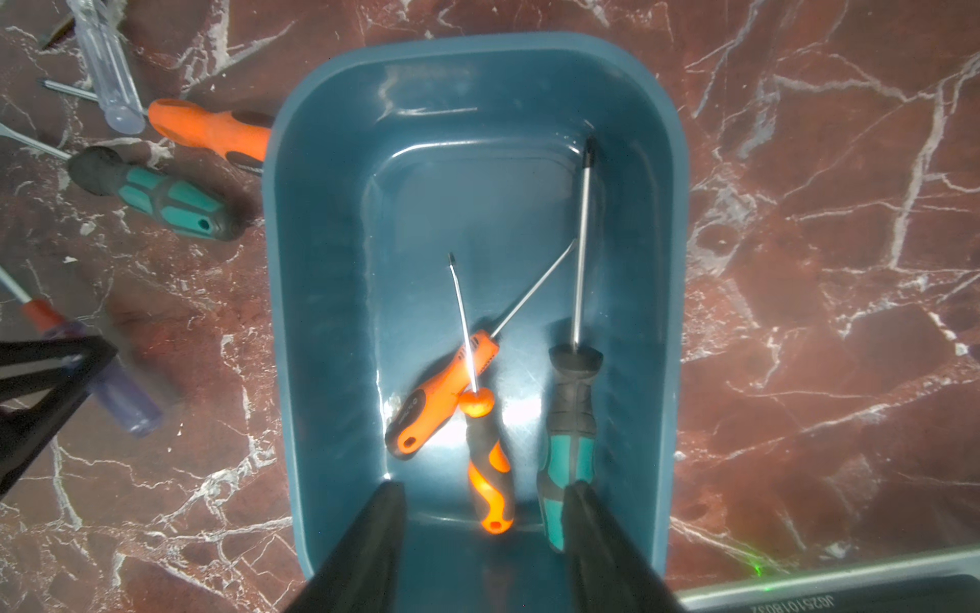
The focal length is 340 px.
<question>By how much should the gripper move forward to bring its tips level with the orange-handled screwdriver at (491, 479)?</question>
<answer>6.8 cm forward.</answer>
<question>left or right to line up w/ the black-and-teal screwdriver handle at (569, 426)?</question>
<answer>I'd say right.</answer>
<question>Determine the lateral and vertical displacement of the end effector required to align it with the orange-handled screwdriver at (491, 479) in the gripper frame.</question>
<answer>The gripper should go 0.4 cm right and 8.0 cm down.</answer>
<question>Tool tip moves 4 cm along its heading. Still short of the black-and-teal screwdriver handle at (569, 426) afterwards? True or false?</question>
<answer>True.</answer>
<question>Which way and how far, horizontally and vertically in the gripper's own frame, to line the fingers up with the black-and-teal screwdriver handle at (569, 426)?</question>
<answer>Shift 4.4 cm right and 4.5 cm down.</answer>
